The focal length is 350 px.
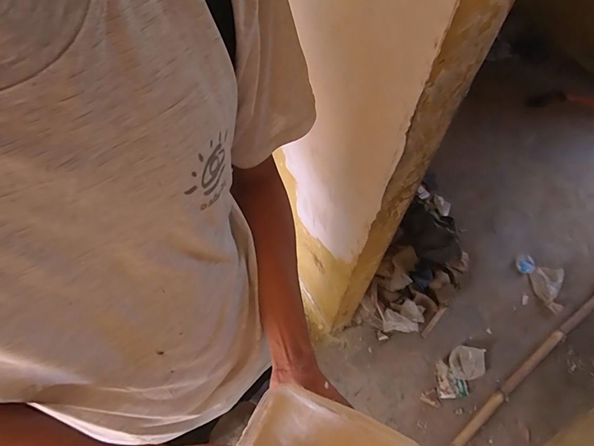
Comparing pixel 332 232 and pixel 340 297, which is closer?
pixel 332 232

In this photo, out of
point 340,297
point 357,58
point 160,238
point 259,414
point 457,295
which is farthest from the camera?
point 457,295

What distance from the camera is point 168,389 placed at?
0.378 metres

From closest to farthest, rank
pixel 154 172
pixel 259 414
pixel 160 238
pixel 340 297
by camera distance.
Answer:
pixel 154 172, pixel 160 238, pixel 259 414, pixel 340 297

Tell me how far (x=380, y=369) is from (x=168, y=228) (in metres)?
1.294

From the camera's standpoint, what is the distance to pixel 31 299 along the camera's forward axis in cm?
22.5

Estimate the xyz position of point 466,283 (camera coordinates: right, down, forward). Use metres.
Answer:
(0.713, 0.256, 1.445)

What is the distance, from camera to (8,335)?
22.6cm

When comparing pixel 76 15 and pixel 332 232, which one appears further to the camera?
pixel 332 232

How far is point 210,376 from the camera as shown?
405 mm

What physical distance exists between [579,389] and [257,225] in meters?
1.483

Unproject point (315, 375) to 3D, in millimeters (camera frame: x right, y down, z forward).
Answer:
(22, 179, 404)

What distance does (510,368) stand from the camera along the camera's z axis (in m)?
1.283

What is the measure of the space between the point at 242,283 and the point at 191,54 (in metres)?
0.265

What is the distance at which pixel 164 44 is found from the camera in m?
0.205

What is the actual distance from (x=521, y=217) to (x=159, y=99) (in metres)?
1.834

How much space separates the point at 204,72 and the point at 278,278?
0.272 metres

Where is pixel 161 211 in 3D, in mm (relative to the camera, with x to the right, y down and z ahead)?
(-95, -8, 251)

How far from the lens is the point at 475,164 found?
5.751 feet

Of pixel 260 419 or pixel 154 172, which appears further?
pixel 260 419

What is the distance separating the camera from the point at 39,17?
0.152 m

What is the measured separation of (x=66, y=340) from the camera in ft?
0.866

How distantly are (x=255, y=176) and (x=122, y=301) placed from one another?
22.2cm
